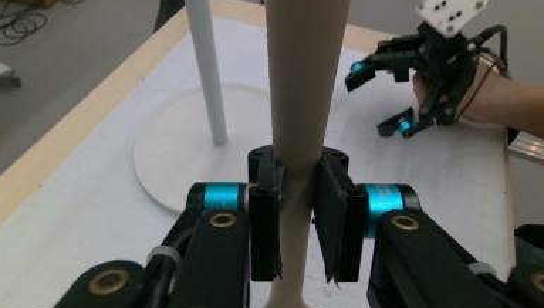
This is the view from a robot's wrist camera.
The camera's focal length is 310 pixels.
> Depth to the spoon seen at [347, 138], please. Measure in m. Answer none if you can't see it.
none
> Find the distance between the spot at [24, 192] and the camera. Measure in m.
0.357 m
